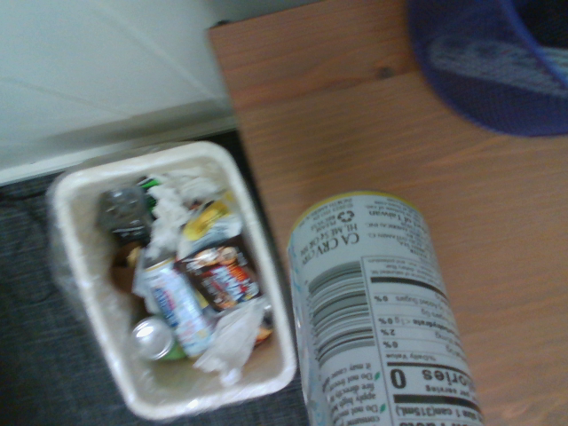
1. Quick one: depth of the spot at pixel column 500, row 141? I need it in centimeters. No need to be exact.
26 cm
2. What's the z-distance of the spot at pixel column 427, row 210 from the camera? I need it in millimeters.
256 mm
